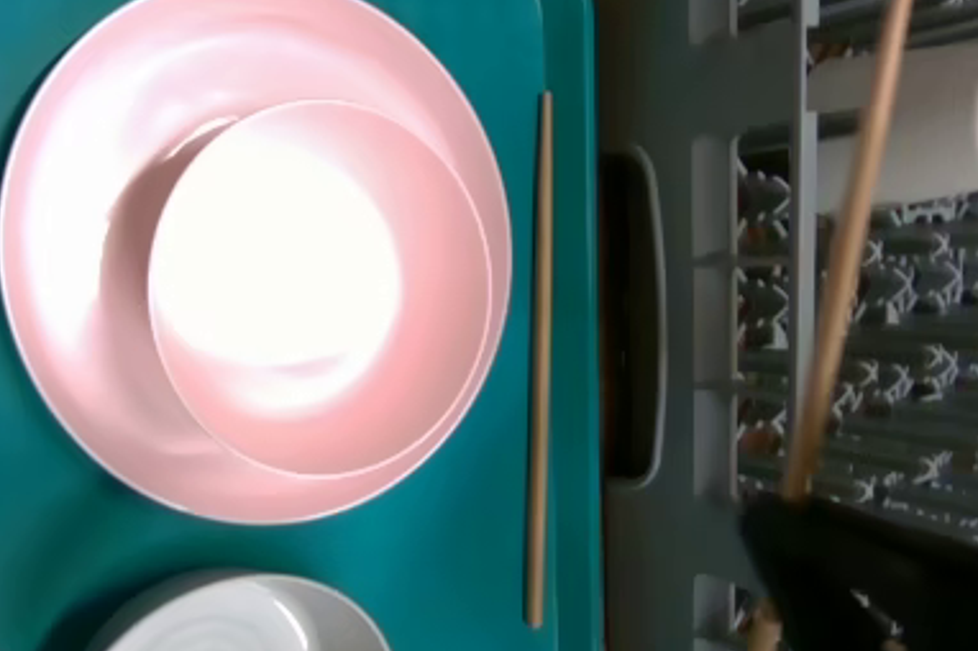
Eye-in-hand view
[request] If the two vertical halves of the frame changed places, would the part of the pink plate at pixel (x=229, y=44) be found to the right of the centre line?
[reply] yes
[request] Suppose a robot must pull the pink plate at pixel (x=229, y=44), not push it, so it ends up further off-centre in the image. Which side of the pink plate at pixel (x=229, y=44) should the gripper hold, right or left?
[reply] left
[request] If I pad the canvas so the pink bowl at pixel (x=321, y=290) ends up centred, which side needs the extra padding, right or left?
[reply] left
